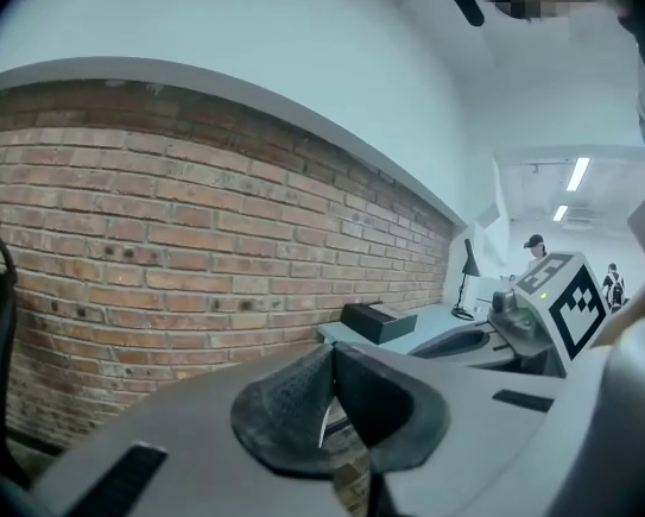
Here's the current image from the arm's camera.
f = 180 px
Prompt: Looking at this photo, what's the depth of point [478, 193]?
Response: 1126 mm

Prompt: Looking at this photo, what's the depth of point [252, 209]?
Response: 507 mm

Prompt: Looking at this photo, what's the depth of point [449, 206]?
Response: 951 mm

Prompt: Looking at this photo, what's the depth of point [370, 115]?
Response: 529 mm

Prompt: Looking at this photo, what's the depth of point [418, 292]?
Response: 1094 mm

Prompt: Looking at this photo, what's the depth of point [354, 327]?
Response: 654 mm

